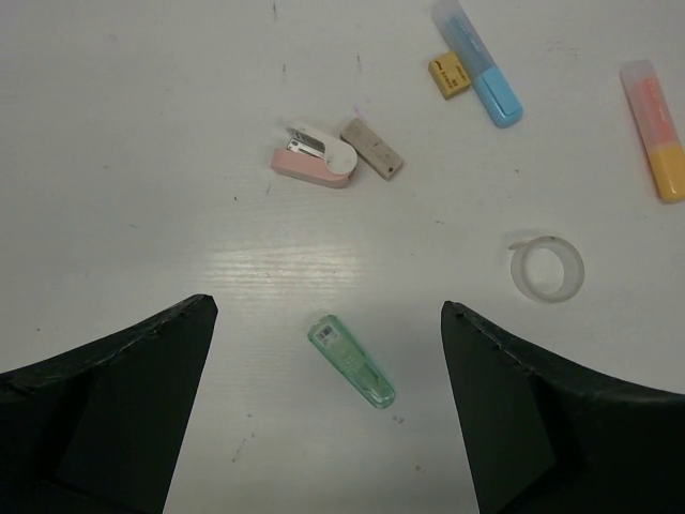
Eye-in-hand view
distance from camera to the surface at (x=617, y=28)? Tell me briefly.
Looks like 35.2 cm.
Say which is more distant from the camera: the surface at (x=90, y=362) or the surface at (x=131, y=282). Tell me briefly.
The surface at (x=131, y=282), by depth.
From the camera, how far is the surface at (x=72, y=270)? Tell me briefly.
34.6 cm.
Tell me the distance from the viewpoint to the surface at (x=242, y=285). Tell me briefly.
About 34.2 cm.
